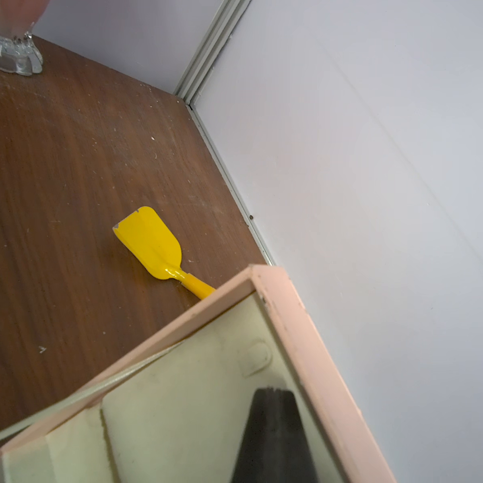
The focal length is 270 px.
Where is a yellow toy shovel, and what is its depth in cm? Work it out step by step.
Position in the image: (155, 247)
Edges: (129, 215), (184, 286)
Apparent span = √((184 − 129)² + (286 − 215)²) = 90 px
Real span ≈ 11.6 cm
Depth = focal length × real span / apparent span = 270 × 11.6 / 90 = 34.8 cm
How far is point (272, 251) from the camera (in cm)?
55.1
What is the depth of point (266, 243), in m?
0.560
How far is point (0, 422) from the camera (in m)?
0.201
